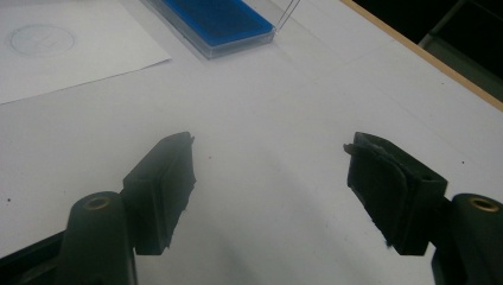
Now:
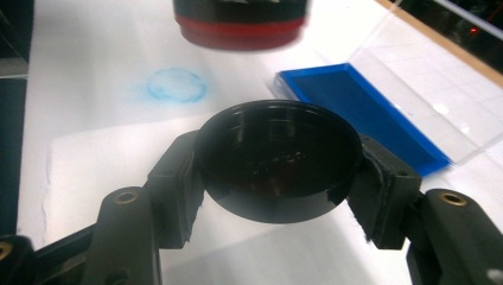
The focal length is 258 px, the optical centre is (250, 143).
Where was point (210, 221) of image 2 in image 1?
[73, 69]
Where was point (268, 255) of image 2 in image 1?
[126, 86]
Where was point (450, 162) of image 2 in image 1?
[272, 27]
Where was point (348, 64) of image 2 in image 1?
out of view
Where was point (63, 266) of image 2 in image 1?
on the gripper
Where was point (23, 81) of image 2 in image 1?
out of view
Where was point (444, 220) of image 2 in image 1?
on the gripper
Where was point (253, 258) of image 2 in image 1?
[113, 87]
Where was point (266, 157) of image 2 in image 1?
out of view
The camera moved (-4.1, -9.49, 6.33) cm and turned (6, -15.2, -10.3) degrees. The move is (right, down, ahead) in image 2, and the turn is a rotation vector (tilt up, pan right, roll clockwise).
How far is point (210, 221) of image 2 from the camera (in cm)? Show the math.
Match in image 1: (73, 69)
Lens distortion: small
Without the rotation = (73, 69) rotated by (-6, 15.2, 10.3) degrees = (174, 84)
Parallax in y = 84 - 221 = -137 px
Pixels from centre = 84 - 143 = -59 px
Depth = (focal length * move down - pixels from centre * move ahead) / parallax = (258 * (-9.49) - (-59) * 6.33) / (-137) = (-2448.42 - (-373.47)) / (-137) = -2074.95 / (-137) = 15.1 cm
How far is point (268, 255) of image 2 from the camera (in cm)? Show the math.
Match in image 1: (126, 86)
Lens distortion: small
Without the rotation = (126, 86) rotated by (-6, 15.2, 10.3) degrees = (212, 104)
Parallax in y = 104 - 255 = -151 px
Pixels from centre = 104 - 143 = -39 px
Depth = (focal length * move down - pixels from centre * move ahead) / parallax = (258 * (-9.49) - (-39) * 6.33) / (-151) = (-2448.42 - (-246.87)) / (-151) = -2201.55 / (-151) = 14.6 cm
